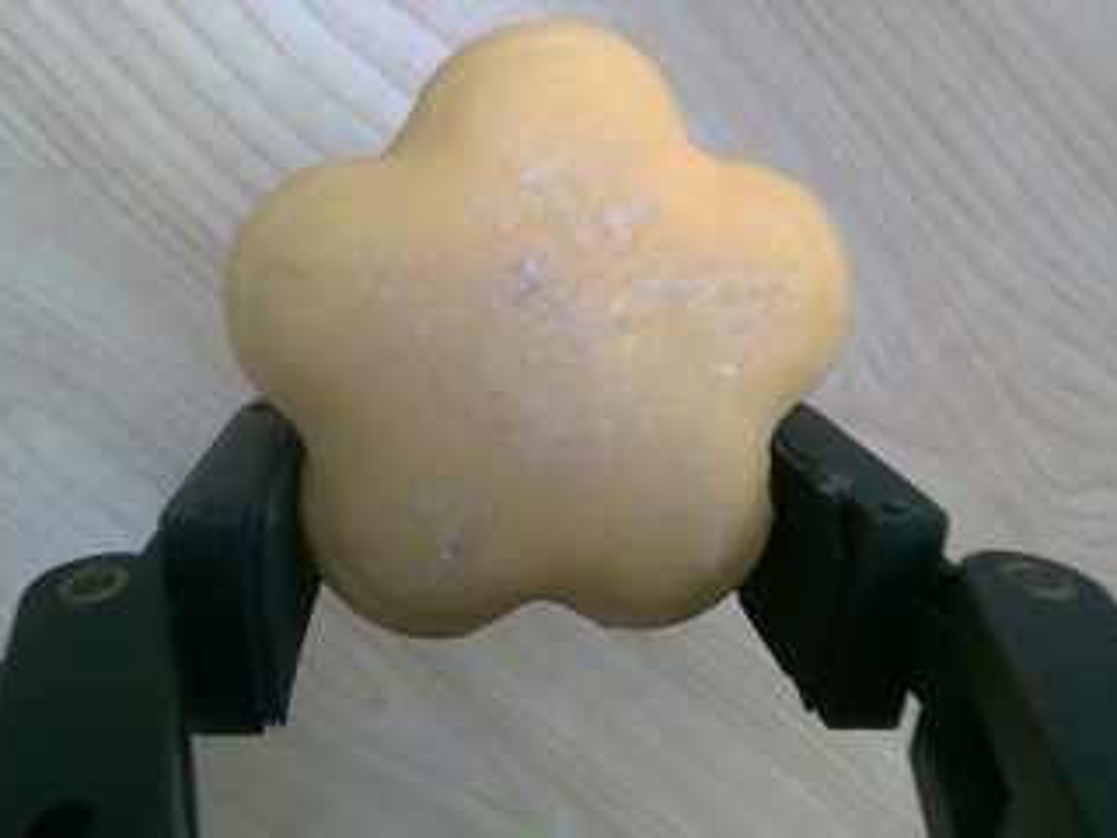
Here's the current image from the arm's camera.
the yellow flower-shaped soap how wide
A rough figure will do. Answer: 6 centimeters.
